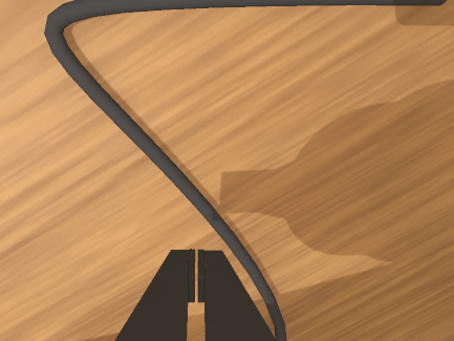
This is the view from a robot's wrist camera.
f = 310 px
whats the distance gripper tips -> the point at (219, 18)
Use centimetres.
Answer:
approx. 9.2 centimeters
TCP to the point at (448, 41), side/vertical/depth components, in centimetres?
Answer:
10.9 centimeters right, 6.8 centimeters up, 6.2 centimeters forward
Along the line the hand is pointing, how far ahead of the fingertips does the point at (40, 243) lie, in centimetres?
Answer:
approx. 3.6 centimeters
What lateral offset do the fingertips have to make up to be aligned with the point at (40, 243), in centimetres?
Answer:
7.2 centimeters left
